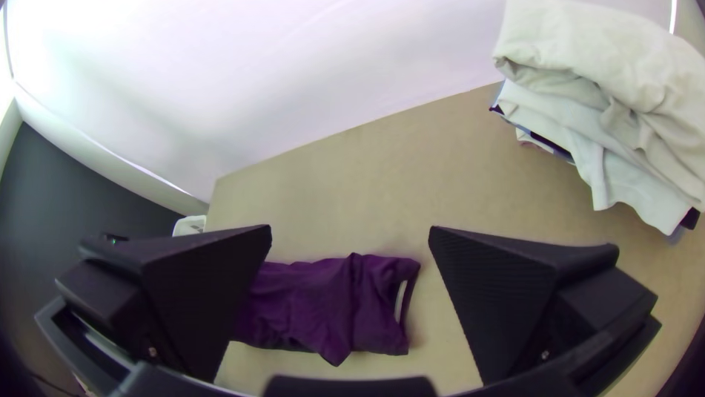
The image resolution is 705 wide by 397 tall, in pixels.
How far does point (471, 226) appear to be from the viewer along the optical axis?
1.005 feet

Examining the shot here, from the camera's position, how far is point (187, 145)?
0.712 m

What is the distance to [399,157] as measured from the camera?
16.09 inches

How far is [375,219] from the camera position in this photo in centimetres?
39.8

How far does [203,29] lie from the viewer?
0.335 metres

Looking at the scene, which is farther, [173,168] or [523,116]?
[173,168]

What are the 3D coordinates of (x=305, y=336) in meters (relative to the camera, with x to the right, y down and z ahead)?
(-0.076, 0.231, 0.373)

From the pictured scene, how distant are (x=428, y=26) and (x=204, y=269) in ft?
1.394

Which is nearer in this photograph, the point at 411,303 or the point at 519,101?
the point at 519,101

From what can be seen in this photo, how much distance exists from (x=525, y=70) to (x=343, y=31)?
29.6cm

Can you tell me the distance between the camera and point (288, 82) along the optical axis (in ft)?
1.546

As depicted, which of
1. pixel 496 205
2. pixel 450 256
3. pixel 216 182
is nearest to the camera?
pixel 450 256

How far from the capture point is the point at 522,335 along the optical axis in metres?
0.048

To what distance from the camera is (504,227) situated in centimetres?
27.9

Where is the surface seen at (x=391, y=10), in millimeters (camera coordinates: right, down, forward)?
(60, -284, 307)

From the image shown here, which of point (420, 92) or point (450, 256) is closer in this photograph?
point (450, 256)

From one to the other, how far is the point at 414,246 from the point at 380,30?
339mm

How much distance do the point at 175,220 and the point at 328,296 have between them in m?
1.626

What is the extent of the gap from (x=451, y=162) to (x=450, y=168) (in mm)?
11

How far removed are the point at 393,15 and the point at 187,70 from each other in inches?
17.75

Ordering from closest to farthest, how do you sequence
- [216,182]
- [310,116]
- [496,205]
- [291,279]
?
[496,205]
[291,279]
[310,116]
[216,182]

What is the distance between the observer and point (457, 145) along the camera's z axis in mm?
355

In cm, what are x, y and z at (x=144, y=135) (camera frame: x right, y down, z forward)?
(-73.1, -19.4, 65.4)
